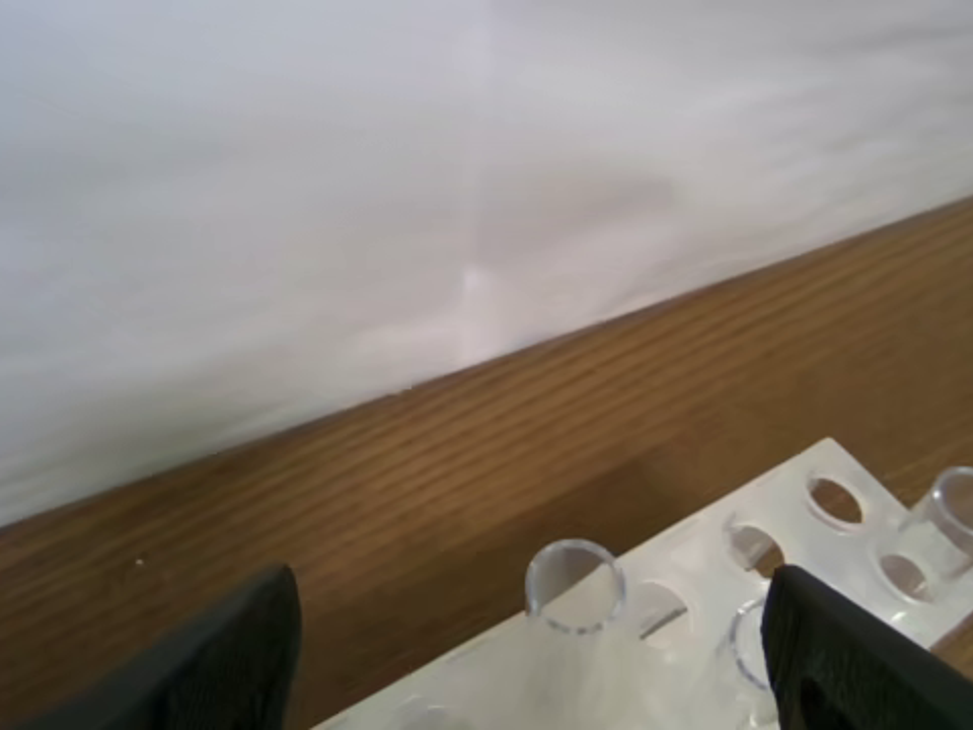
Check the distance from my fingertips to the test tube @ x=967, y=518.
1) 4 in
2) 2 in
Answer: 1)
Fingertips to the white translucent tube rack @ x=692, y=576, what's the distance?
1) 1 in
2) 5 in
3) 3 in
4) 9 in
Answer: 3)
